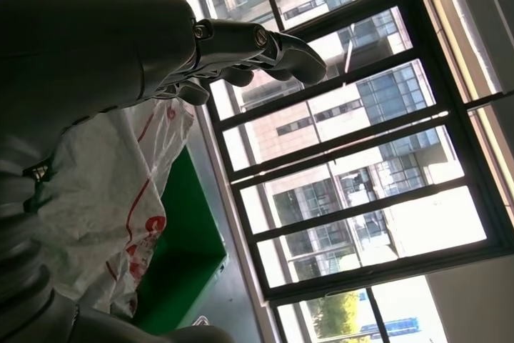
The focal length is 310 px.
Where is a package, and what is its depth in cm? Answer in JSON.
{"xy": [96, 201], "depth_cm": 33.1}
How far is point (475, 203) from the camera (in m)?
2.418
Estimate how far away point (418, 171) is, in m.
2.551
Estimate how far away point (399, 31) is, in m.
2.621
